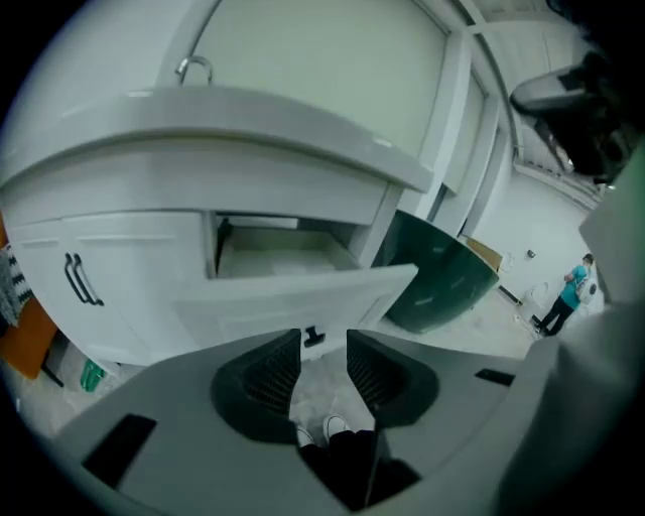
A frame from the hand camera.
What's the distance from my viewpoint to the small black handle at pixel [312, 337] in cm? Just the number. -> 19.6
How much farther from the viewer is point [452, 196] than the dark green tub at pixel [444, 278] in cm? Just the number. -> 107.8
Find the depth of point [339, 369]. Answer in cm. Just the number. -> 61.7
Between point [348, 202] and point [231, 137], which is at greater depth? -> point [348, 202]
Judge whether point [273, 127] lies more than 8 cm away from the camera. True or false? -> true
